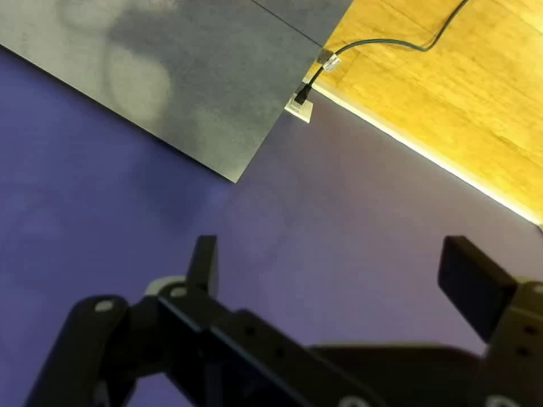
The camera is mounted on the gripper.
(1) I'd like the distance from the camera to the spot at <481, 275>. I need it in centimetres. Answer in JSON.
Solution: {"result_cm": 13.5}
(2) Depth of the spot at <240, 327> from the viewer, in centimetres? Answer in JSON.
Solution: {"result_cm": 9.2}
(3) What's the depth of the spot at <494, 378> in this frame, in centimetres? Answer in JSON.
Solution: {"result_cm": 7.7}
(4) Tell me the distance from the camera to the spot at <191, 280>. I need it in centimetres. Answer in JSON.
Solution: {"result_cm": 12.3}
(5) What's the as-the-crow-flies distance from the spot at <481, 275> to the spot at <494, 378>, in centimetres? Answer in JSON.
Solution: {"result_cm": 6.4}
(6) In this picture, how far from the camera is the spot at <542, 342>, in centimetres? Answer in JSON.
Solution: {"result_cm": 9.0}
